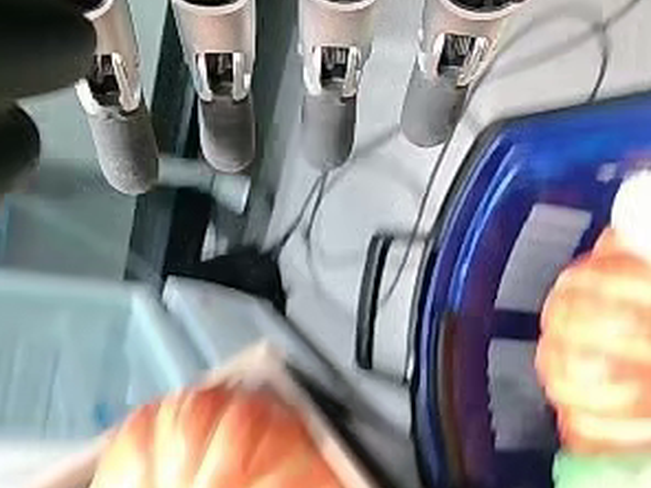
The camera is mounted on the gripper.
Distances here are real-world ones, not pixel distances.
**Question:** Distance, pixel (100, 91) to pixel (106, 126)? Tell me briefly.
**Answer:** The estimated distance from pixel (106, 126) to pixel (100, 91) is 1.7 centimetres.

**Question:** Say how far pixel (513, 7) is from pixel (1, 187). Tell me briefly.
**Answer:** The distance from pixel (513, 7) to pixel (1, 187) is 11.3 centimetres.

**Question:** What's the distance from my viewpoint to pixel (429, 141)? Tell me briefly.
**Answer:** The distance between the lens and pixel (429, 141) is 19.7 centimetres.

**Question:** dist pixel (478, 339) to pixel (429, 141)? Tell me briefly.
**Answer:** As the crow flies, pixel (478, 339) to pixel (429, 141) is 36.4 centimetres.

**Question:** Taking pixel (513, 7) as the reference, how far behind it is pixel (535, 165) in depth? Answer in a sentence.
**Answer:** The depth offset of pixel (535, 165) relative to pixel (513, 7) is 38.2 centimetres.

